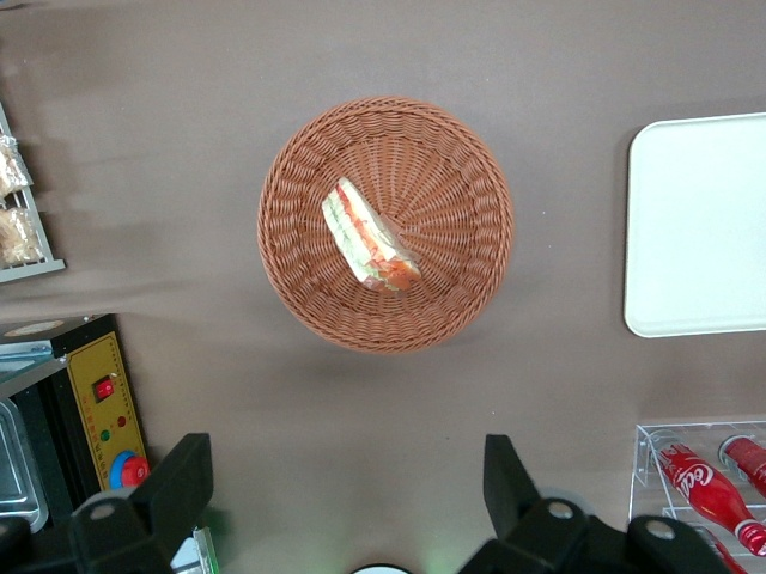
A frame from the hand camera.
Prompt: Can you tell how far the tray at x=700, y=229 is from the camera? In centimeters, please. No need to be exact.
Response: It's roughly 57 centimeters from the lens.

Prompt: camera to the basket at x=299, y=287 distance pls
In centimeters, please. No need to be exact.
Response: I'd estimate 57 centimeters.

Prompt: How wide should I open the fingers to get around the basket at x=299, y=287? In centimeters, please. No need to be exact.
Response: Around 29 centimeters across.

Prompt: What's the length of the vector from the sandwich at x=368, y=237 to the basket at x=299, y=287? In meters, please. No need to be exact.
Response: Best guess: 0.13 meters.

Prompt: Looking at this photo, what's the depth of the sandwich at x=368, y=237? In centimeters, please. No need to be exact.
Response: It's 49 centimeters away.

